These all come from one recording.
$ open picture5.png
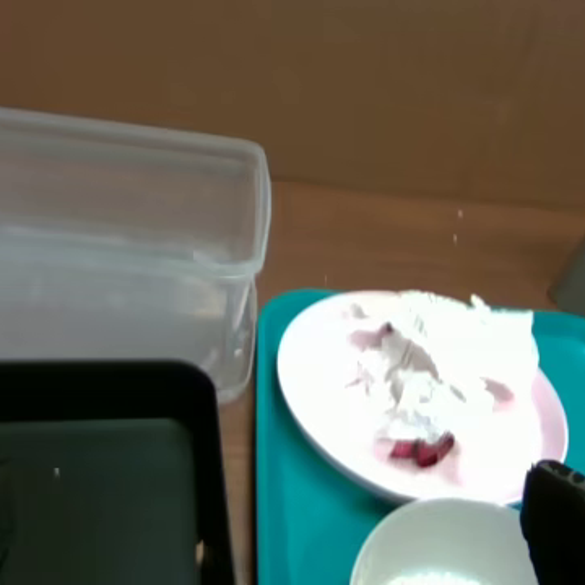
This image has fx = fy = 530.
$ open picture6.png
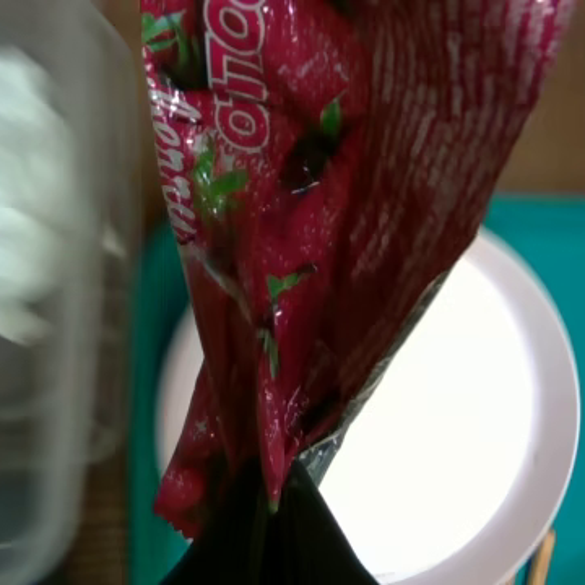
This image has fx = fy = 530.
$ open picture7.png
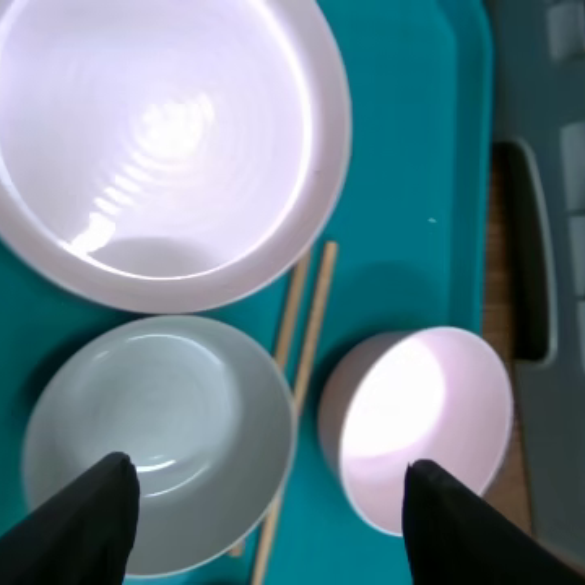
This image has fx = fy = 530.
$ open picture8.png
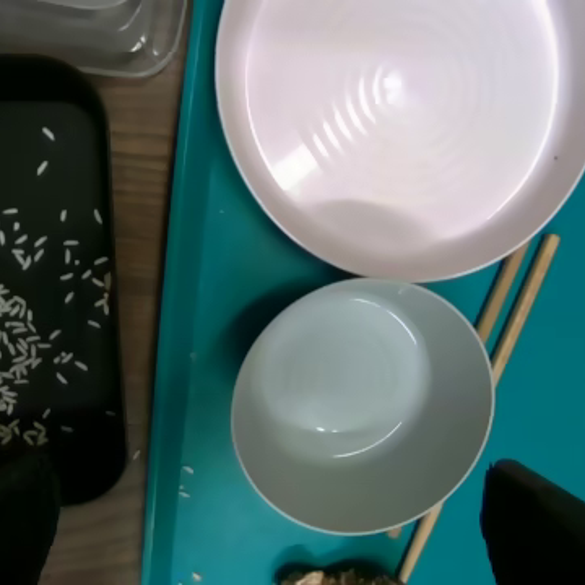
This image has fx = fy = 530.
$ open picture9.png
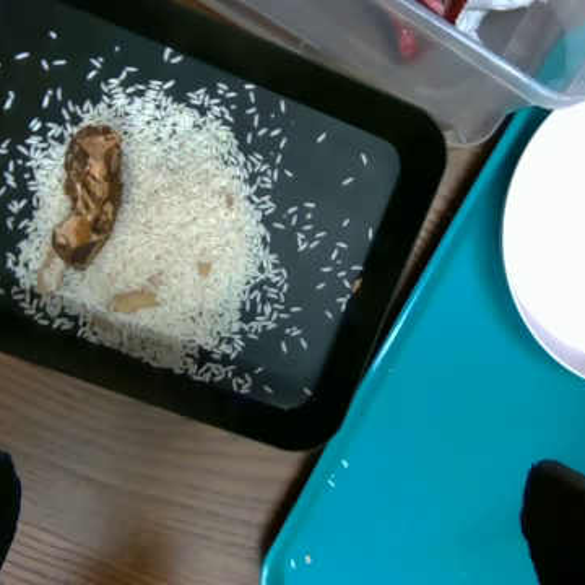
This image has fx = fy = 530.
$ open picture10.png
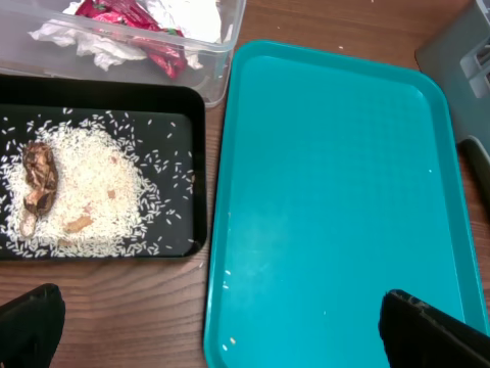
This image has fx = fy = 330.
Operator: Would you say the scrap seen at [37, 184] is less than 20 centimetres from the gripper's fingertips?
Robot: No
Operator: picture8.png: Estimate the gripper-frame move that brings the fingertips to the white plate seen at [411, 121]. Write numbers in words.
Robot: Right: seven centimetres; up: three centimetres; forward: twenty centimetres
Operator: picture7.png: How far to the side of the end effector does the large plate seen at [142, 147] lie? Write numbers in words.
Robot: Left: six centimetres
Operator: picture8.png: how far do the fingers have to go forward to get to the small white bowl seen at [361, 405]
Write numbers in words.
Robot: Fifteen centimetres
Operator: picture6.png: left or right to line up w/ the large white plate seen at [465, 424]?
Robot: Right
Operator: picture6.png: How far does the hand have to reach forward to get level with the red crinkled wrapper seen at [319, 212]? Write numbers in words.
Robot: Two centimetres
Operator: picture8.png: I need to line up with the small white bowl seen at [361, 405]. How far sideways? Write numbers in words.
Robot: Right: five centimetres
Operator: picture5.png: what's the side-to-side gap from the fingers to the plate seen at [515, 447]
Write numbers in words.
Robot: Right: fifteen centimetres
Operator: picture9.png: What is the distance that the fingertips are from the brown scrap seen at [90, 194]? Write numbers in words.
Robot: Twenty-one centimetres
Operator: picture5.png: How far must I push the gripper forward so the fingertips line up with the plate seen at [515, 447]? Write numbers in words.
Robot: Eighteen centimetres
